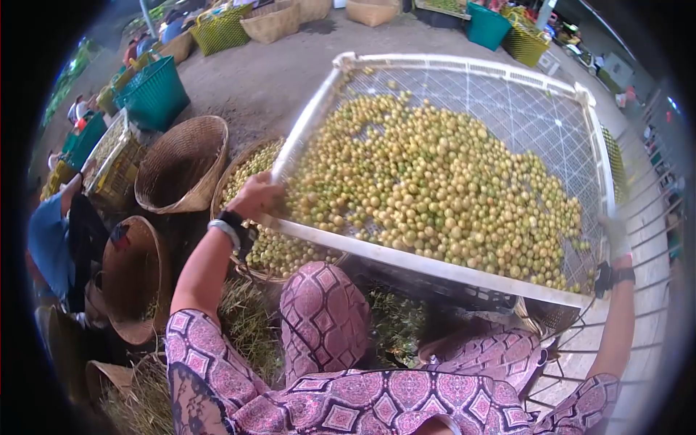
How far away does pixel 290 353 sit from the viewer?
0.337 meters

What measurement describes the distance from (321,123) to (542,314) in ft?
3.846

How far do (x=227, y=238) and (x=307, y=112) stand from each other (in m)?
0.390

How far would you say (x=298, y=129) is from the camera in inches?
19.77

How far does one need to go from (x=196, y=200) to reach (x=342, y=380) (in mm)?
816

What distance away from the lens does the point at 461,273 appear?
0.325 metres

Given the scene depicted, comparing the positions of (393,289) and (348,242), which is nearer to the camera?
(348,242)

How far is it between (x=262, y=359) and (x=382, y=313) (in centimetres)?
43.9

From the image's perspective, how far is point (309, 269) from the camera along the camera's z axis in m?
0.347

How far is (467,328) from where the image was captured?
612mm

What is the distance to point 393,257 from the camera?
358 mm

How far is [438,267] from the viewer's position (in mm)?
340

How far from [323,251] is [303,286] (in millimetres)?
284

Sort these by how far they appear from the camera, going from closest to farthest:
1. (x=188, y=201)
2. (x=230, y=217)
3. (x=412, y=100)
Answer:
(x=230, y=217)
(x=412, y=100)
(x=188, y=201)

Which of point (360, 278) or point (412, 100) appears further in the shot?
point (360, 278)

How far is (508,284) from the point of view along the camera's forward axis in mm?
305

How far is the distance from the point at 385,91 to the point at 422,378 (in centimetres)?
63.3

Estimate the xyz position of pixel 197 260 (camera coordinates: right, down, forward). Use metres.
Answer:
(-0.245, 0.046, 0.261)

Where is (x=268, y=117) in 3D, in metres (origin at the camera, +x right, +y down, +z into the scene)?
(-0.502, -0.595, 1.006)

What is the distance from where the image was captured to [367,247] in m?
0.371

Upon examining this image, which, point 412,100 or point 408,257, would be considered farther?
point 412,100

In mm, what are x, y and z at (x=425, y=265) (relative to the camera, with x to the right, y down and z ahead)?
(101, 59, 347)

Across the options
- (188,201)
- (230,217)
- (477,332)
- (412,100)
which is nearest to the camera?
(230,217)
